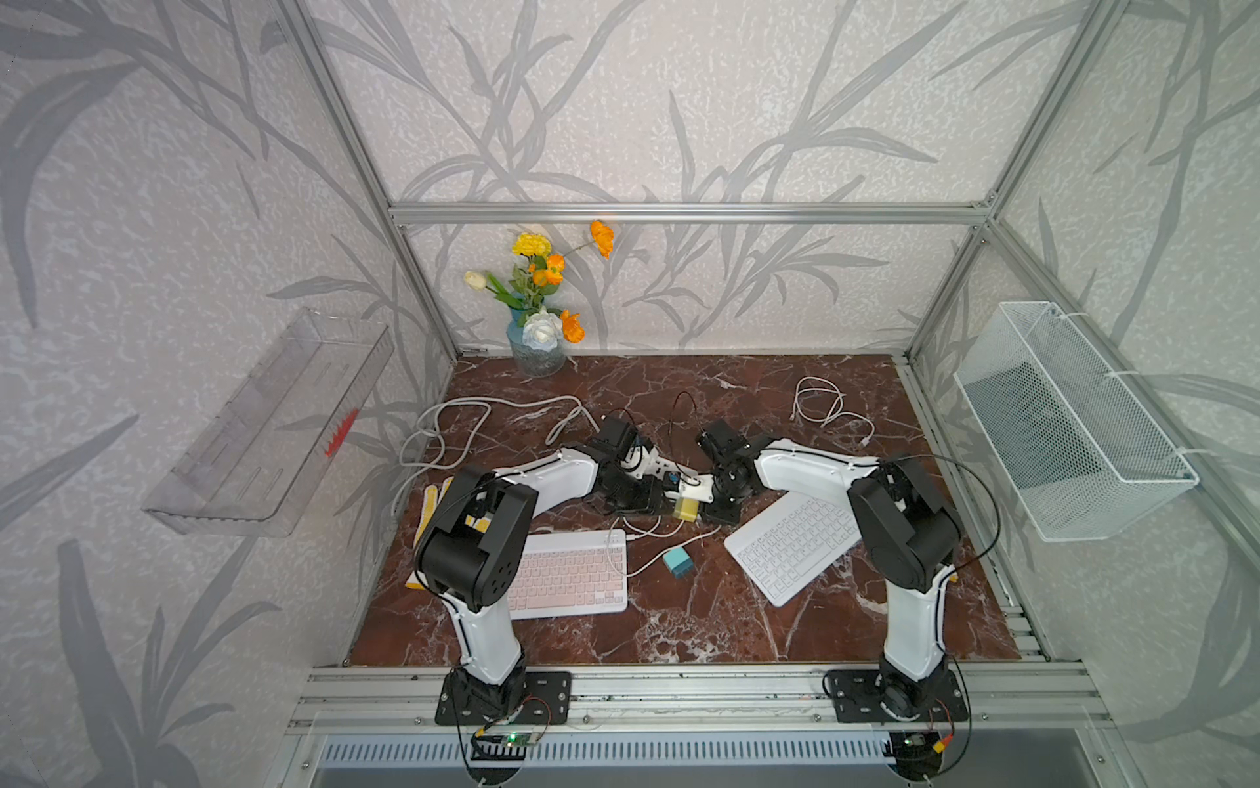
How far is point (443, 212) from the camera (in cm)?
94.7
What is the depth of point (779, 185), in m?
0.947
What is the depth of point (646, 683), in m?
0.773
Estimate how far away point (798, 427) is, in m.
1.091
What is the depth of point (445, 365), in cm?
124.7
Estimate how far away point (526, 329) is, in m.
0.891
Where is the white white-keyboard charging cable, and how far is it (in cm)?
(816, 400), 114.2 cm
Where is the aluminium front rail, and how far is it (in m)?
(326, 700), 0.761 m
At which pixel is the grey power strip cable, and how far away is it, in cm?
(534, 395), 114.9 cm
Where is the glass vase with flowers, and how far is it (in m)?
(538, 333), 0.899 m
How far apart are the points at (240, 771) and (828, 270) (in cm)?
131.4
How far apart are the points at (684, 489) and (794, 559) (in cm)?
24.6
